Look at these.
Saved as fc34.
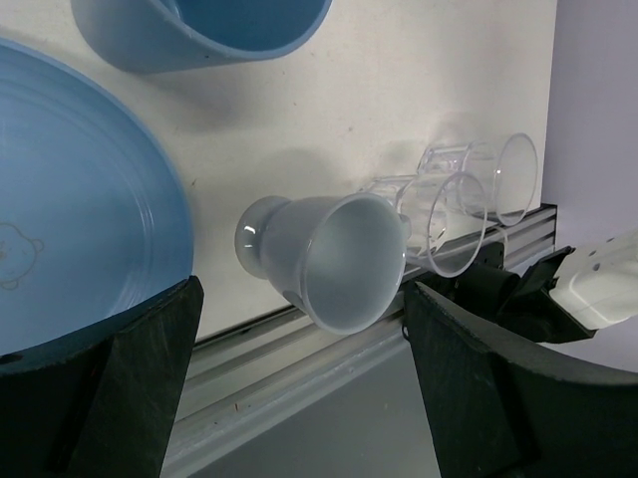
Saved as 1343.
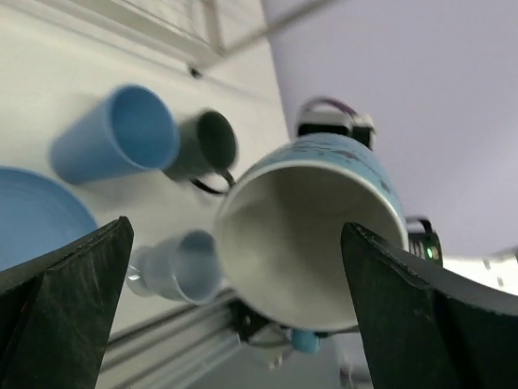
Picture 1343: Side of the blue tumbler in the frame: left.
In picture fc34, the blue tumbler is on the left.
